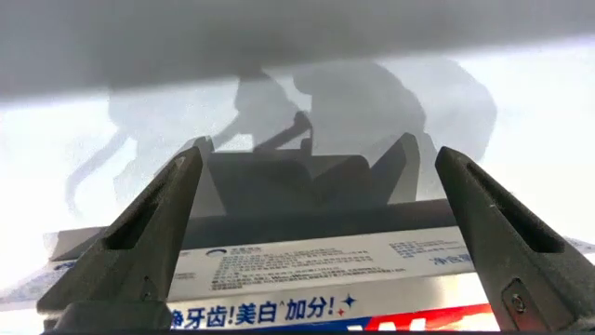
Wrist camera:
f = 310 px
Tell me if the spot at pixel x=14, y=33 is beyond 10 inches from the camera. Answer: no
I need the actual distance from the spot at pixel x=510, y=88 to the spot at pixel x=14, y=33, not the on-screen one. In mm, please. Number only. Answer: 228
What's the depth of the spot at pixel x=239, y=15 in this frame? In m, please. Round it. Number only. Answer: 0.13
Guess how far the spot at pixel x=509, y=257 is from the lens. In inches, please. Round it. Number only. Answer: 3
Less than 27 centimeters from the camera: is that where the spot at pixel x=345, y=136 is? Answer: yes
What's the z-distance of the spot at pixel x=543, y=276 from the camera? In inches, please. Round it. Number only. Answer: 3
